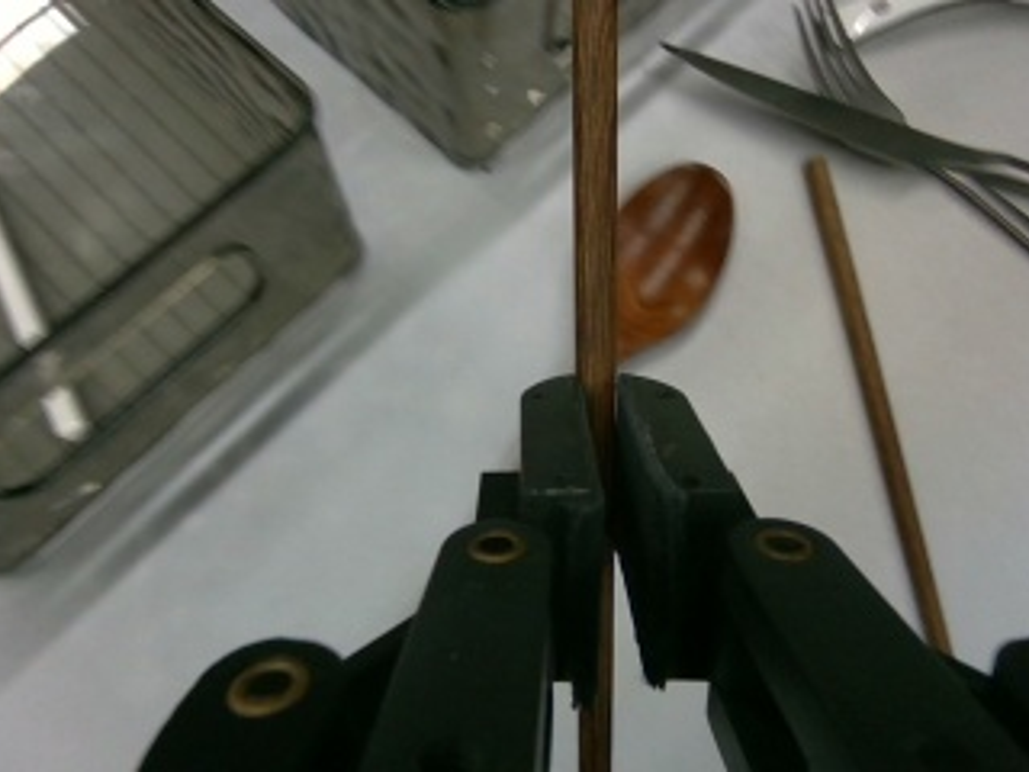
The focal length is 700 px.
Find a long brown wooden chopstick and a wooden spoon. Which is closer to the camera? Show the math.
Long brown wooden chopstick: at (818, 168), depth ≈ 24.6 cm
Wooden spoon: at (673, 220), depth ≈ 22.3 cm
Compare the depths: 22.3 < 24.6
Closer to the camera: wooden spoon
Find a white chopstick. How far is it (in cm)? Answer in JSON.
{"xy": [69, 422], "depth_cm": 18.2}
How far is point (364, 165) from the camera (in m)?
0.242
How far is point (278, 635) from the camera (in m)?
0.205
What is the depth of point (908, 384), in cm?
23.2
